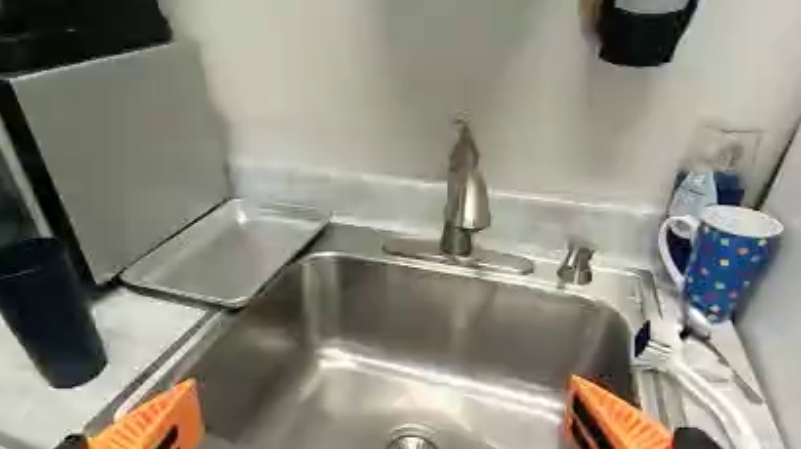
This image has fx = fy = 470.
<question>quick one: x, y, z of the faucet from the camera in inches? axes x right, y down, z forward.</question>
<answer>(5.5, -4.6, 29.2)</answer>
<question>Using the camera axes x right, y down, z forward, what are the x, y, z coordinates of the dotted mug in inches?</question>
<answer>(17.7, -2.5, 23.3)</answer>
